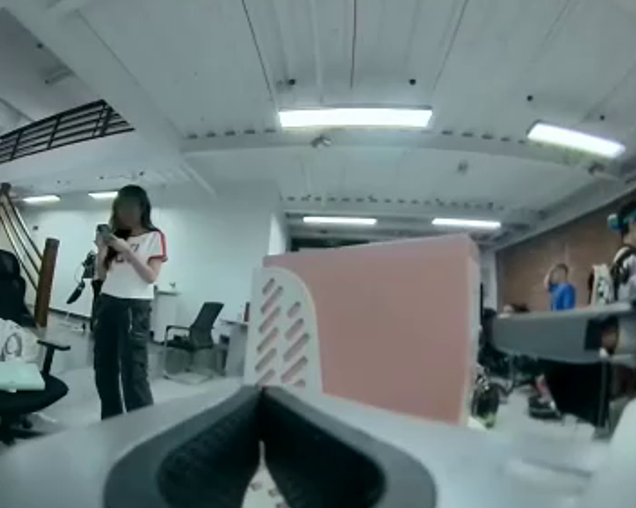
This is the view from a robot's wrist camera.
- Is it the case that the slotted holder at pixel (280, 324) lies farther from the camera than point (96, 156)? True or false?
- False.
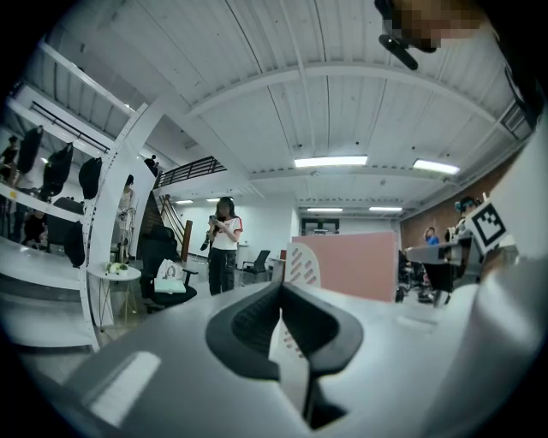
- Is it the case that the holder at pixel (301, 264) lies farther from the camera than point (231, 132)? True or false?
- False.
